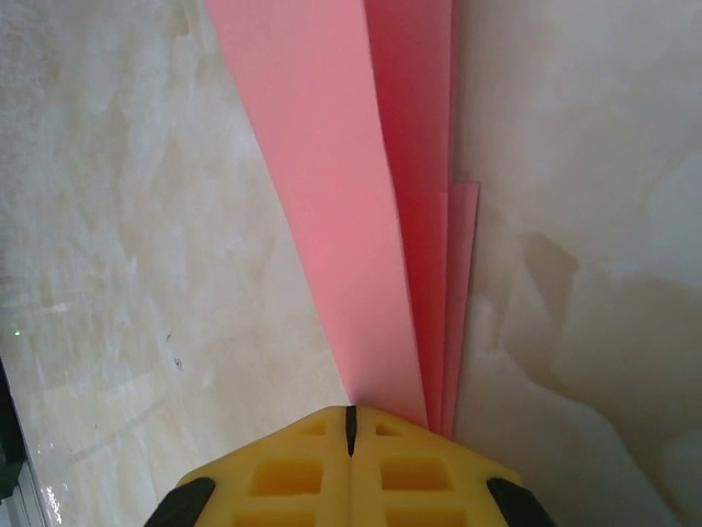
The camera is 3 in above the work surface.
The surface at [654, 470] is 0 in above the work surface.
